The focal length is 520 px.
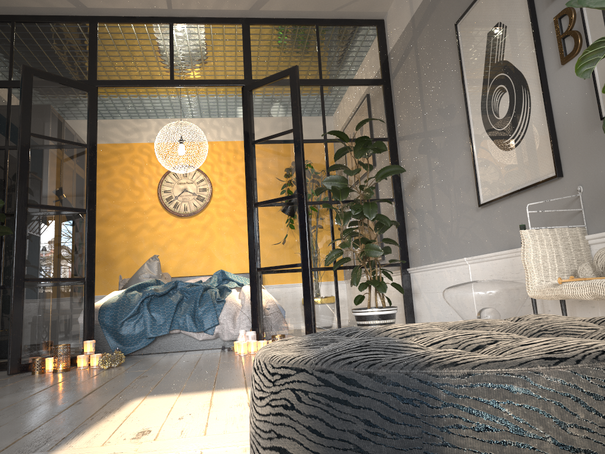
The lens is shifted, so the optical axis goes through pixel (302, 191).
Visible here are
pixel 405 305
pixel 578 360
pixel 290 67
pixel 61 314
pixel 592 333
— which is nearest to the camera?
pixel 578 360

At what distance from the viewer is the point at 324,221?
15.1 ft

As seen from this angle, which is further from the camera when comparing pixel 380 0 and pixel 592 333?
pixel 380 0

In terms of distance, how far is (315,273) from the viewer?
14.7 feet

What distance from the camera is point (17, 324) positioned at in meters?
3.70

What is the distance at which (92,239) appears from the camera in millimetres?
4279

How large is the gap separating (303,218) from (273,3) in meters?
1.99

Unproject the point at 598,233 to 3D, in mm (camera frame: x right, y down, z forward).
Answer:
(1267, 179, 2236)

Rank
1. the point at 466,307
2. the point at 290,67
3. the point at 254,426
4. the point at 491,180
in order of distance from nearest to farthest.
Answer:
the point at 254,426
the point at 466,307
the point at 491,180
the point at 290,67

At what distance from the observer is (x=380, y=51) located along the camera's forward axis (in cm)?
500

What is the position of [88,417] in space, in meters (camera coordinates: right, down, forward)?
(-0.85, 0.90, 2.08)

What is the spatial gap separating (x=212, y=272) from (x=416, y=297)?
3.34m

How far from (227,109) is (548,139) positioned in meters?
5.18

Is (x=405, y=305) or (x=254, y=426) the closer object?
(x=254, y=426)

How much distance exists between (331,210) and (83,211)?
2.08m

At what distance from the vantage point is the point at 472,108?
10.8ft

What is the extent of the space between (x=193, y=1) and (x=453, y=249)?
9.91 ft

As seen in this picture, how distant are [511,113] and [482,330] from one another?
2222 millimetres

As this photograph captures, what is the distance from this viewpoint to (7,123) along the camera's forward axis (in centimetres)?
440

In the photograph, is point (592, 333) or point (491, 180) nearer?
point (592, 333)

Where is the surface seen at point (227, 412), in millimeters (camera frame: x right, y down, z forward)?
(-284, 841, 1985)

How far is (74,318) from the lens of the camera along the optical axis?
405cm

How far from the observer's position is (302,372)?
64 centimetres
